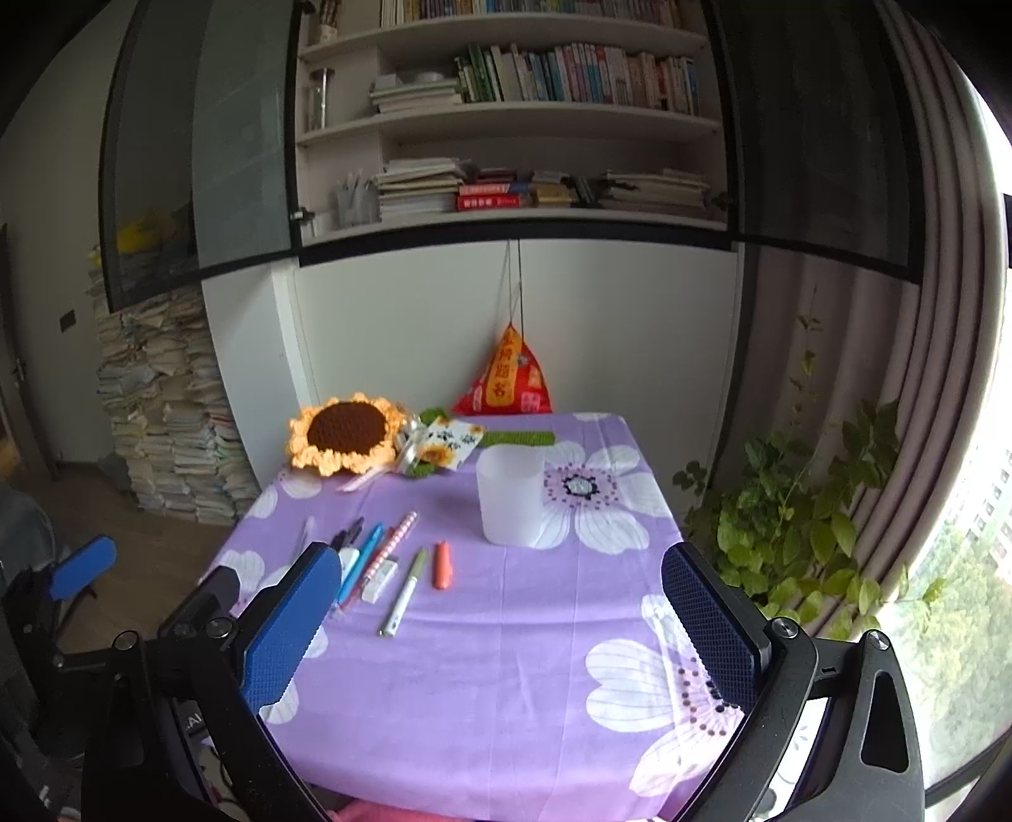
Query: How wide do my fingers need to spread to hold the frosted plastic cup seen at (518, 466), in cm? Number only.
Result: 6.4
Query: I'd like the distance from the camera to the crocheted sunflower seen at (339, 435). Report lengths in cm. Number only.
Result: 54.5
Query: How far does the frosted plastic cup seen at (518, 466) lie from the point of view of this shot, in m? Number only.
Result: 0.429
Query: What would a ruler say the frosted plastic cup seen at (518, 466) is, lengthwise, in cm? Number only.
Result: 11.2
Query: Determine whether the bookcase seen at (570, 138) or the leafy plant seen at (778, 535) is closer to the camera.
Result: leafy plant
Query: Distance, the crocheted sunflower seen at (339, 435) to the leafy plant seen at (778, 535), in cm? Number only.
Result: 73.3
